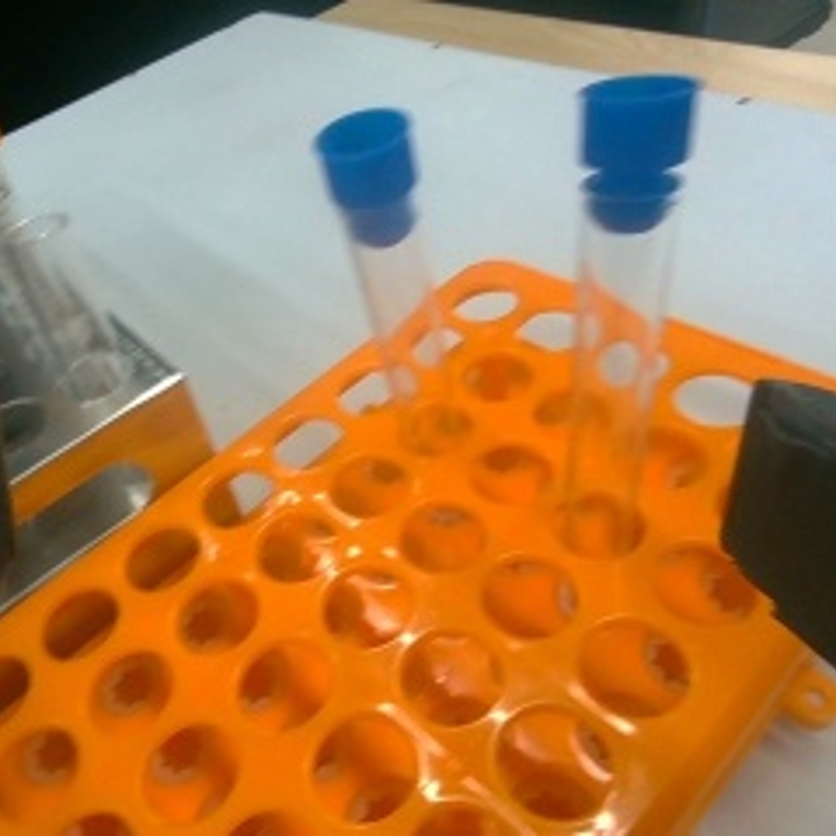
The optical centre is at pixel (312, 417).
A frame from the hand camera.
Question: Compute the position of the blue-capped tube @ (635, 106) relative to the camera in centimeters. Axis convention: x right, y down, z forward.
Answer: (4.5, -4.4, 10.5)

